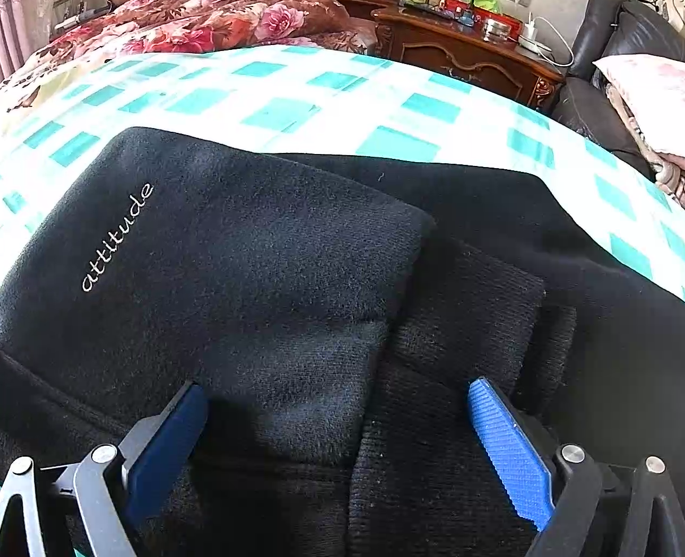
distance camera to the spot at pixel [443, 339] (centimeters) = 11.8
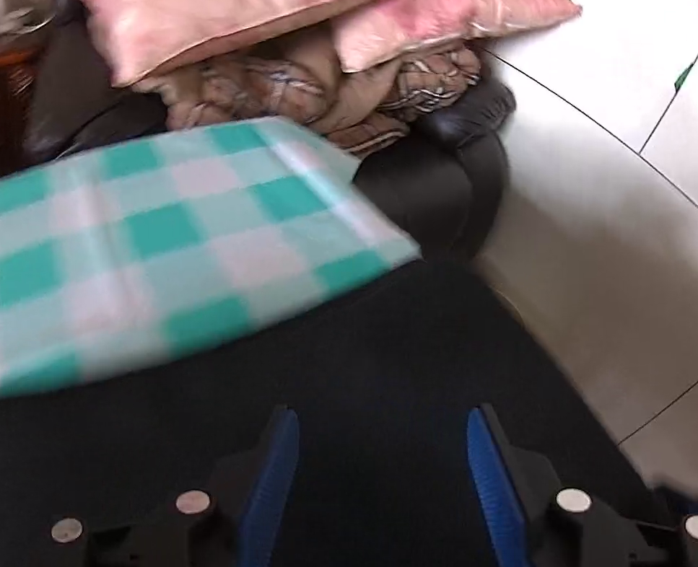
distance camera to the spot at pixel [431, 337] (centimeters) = 19.5
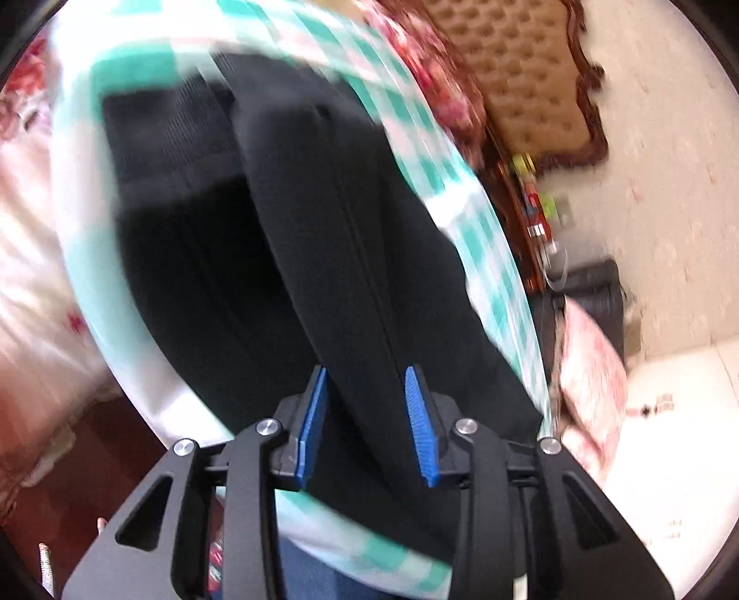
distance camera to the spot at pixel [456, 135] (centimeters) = 89.3
